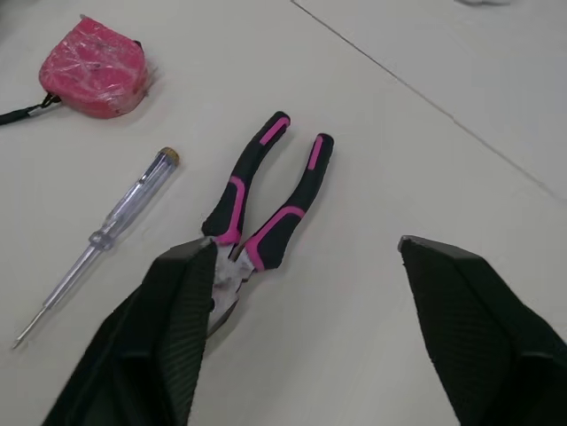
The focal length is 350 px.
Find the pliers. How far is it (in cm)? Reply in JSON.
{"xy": [281, 232], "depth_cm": 20.0}
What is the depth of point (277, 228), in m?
0.200
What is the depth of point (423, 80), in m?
0.261
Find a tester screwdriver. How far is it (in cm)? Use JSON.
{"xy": [98, 240], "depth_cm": 19.6}
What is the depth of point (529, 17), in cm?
29.5
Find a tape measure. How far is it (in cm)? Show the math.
Position in the image: (91, 67)
Edge pixels: (43, 62), (112, 117)
Size in pixels = √((112 - 43)² + (117 - 62)²) = 88 px
True size ≈ 5.2 cm
Distance from the camera = focal length × true size / size in pixels = 350 × 5.2 / 88 = 20.7 cm
